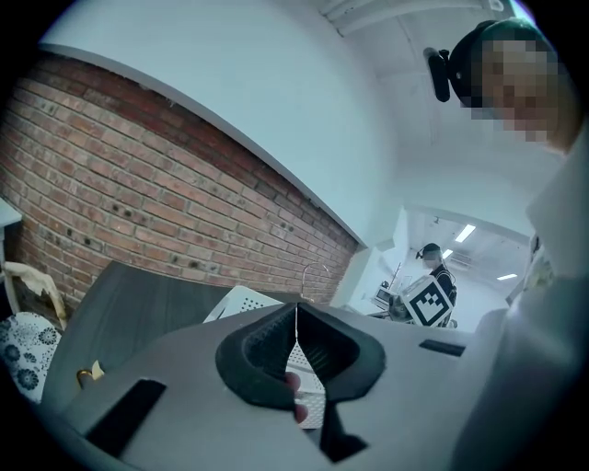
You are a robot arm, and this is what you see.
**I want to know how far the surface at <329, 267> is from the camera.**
Approx. 52.2 in

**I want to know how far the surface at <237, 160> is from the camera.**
Approx. 22.5 in

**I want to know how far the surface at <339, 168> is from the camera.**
Approx. 32.4 in

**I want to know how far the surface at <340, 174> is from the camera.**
Approx. 33.3 in

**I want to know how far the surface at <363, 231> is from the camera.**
Approx. 51.4 in

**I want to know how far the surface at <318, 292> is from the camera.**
Approx. 51.9 in

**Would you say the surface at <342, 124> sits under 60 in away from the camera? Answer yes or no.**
Yes

